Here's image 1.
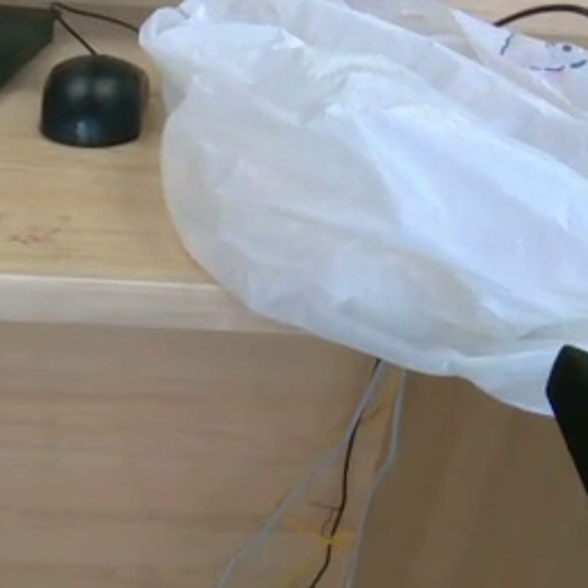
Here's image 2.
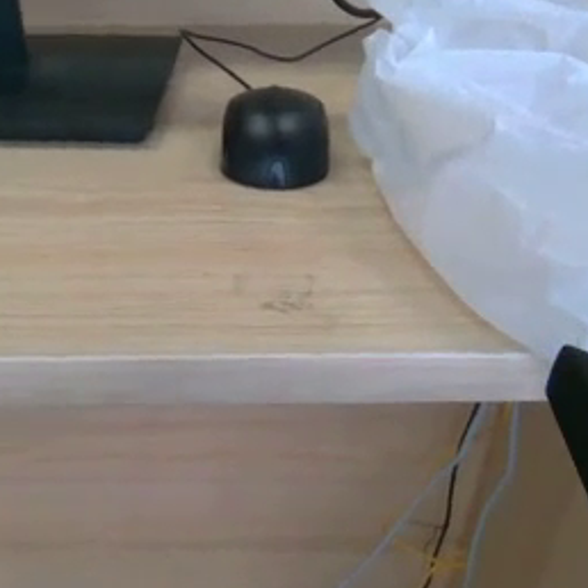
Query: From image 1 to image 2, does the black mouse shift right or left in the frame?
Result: right
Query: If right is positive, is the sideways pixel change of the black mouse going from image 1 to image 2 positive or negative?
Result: positive
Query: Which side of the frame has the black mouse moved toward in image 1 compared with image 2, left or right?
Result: left
